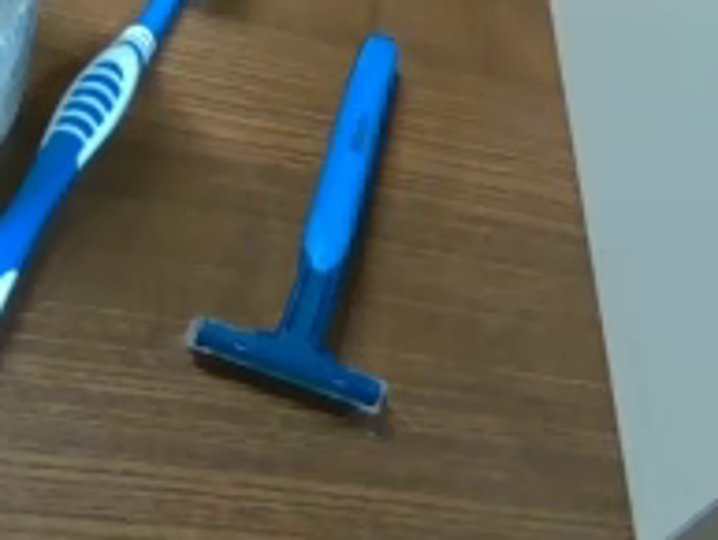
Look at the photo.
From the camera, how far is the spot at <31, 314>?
24.8 centimetres

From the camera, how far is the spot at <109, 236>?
26.6 centimetres

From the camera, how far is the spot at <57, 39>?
29.4 centimetres

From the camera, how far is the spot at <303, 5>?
33.1 centimetres

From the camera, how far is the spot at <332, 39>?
32.7 centimetres

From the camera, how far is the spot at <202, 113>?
29.5 centimetres

